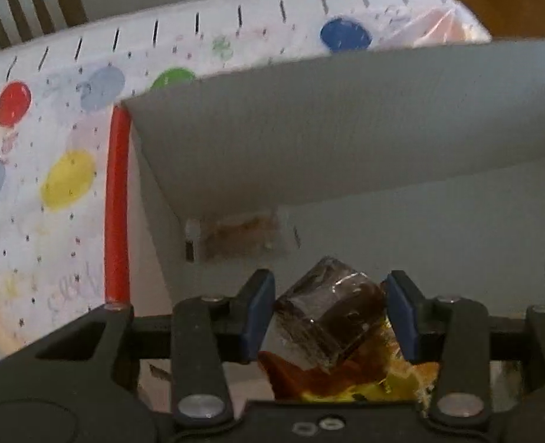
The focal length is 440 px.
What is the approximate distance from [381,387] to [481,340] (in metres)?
0.074

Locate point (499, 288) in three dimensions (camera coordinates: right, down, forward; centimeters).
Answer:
(12.4, 4.0, 21.9)

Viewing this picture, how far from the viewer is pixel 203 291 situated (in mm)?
235

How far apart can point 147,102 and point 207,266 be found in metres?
0.103

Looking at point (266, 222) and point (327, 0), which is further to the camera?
point (327, 0)

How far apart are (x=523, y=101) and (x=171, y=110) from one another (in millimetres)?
179

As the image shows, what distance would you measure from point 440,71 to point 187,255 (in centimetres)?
16.4

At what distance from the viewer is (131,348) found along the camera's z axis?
91 mm

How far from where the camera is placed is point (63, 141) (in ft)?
0.968

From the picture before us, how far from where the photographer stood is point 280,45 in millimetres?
321

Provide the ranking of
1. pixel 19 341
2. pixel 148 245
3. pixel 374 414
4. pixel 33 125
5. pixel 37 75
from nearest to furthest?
1. pixel 374 414
2. pixel 148 245
3. pixel 19 341
4. pixel 33 125
5. pixel 37 75

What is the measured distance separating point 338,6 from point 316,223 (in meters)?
0.210

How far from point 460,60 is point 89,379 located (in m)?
0.186

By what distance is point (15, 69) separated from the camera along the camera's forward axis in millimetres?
342

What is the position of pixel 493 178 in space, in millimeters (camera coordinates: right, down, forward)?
(137, -25, 250)

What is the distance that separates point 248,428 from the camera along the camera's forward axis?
0.061 m

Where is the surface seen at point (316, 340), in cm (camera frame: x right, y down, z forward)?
(1.3, 3.9, 13.9)

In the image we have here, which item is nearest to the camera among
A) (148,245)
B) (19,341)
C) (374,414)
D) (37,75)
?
(374,414)

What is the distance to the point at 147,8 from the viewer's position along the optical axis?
985 millimetres

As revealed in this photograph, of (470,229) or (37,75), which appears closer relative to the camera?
(470,229)

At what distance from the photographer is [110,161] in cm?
15.6

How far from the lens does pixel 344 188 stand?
245mm

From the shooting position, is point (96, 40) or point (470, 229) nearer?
point (470, 229)
